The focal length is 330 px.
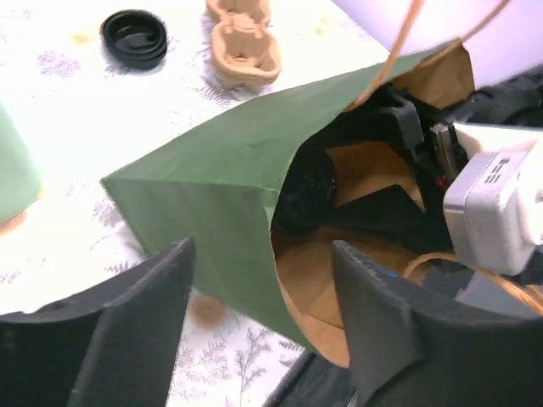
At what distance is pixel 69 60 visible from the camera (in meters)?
0.46

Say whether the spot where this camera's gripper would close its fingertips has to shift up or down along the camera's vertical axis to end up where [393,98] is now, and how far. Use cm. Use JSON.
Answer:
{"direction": "up", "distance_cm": 7.7}

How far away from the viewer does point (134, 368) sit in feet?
0.27

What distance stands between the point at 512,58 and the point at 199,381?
752 mm

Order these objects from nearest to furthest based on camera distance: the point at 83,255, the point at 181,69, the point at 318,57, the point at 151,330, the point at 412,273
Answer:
the point at 151,330
the point at 412,273
the point at 83,255
the point at 181,69
the point at 318,57

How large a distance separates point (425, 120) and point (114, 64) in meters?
0.45

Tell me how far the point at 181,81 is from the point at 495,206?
470 mm

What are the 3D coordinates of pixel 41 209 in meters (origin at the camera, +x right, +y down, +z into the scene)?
(-0.249, 0.003, 0.366)

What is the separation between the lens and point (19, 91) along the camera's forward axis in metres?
0.42

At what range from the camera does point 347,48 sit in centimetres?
66.4

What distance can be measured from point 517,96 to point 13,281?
1.461ft

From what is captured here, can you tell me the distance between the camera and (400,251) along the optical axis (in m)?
0.26

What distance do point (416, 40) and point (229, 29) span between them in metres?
0.43

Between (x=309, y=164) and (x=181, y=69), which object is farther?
(x=181, y=69)

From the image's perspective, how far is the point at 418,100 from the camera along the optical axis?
0.21 metres

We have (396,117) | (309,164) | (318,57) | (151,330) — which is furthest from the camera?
(318,57)

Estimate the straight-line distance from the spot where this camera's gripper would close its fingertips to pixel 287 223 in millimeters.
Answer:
130

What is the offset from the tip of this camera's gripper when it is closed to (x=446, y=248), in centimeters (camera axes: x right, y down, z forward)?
(11.5, 0.8, 5.8)

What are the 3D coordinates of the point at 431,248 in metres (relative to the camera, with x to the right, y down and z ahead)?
(0.109, 0.028, 0.216)

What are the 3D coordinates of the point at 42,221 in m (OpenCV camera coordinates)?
(-0.243, 0.017, 0.361)

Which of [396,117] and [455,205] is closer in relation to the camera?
[455,205]

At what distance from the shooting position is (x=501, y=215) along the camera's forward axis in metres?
0.13

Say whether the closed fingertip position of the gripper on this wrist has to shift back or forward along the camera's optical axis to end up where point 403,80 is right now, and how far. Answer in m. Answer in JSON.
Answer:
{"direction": "forward", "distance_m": 0.059}

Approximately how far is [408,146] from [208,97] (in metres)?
0.39

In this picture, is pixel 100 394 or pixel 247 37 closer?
pixel 100 394

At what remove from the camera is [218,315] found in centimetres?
37.6

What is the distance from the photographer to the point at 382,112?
0.582 feet
